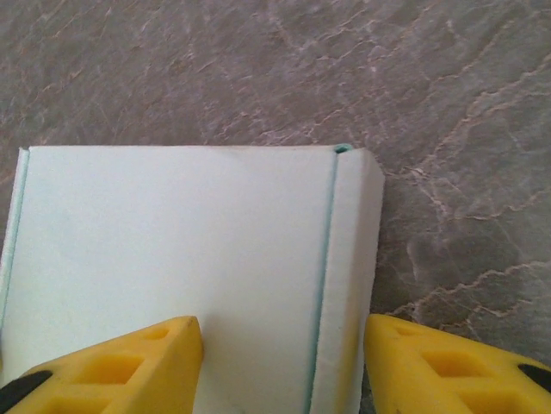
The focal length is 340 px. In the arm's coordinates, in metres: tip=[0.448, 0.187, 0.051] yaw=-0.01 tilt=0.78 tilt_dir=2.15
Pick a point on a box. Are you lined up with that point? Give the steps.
Box: at (253, 241)
Going straight down, the gripper lands at: (280, 331)
Error right in the image ≈ -0.005 m
Error up in the image ≈ 0.025 m
Image right, in the arm's axes = (cos(yaw), sin(yaw)) = (cos(-0.01), sin(-0.01)) = (1.000, -0.010)
Image up, in the arm's axes = (-sin(yaw), cos(yaw)) = (0.010, 1.000)
Move = error right × image right + error up × image up = -0.005 × (1.000, -0.010) + 0.025 × (0.010, 1.000) = (-0.005, 0.025) m
Goal = tip + move = (0.448, 0.187) + (-0.005, 0.025) = (0.443, 0.212) m
Distance to move = √((-0.005)² + 0.025²) = 0.025 m
Lined up (within 0.02 m)? 0.025 ≥ 0.02, so no
